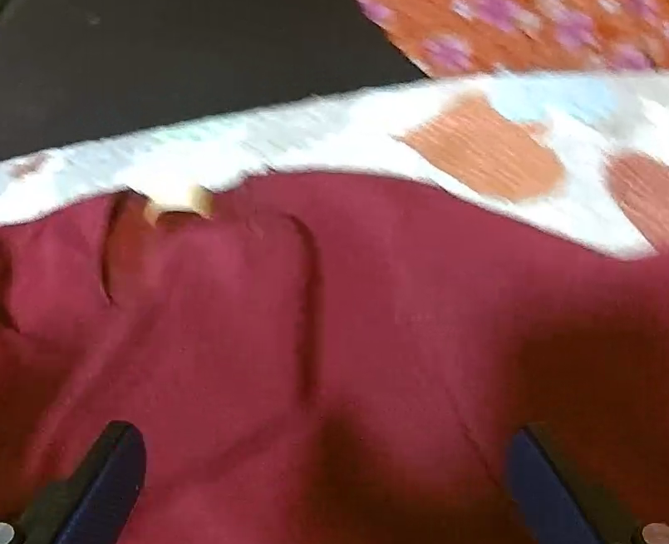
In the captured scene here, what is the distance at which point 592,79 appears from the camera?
0.321 m

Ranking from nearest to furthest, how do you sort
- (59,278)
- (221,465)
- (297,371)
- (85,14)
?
1. (221,465)
2. (297,371)
3. (59,278)
4. (85,14)

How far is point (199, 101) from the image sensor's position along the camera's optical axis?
1.294 ft

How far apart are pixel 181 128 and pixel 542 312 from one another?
0.316 meters

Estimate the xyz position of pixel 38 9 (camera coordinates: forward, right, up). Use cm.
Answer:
(35.3, -25.6, 23.4)

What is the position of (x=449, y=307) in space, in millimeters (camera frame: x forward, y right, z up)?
(216, 49, -15)

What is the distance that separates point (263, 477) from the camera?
190 mm

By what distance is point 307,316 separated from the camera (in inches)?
9.18

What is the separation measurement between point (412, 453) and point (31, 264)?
0.889 ft

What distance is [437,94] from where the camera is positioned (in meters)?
0.346

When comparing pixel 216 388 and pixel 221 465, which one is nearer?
pixel 221 465

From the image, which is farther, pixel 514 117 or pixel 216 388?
pixel 514 117

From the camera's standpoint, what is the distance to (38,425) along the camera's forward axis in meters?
0.227

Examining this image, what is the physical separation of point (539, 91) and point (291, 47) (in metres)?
0.183

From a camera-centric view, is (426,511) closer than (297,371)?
Yes

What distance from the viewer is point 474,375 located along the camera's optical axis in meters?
0.195

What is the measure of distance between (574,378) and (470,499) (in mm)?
62

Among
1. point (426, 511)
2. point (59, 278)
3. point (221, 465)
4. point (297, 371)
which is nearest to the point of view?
point (426, 511)

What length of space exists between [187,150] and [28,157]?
20.7 cm

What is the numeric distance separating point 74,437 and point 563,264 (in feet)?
0.803

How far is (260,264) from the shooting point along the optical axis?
0.852ft

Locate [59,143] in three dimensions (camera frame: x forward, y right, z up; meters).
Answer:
(0.440, -0.268, 0.128)

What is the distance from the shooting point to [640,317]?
188 millimetres
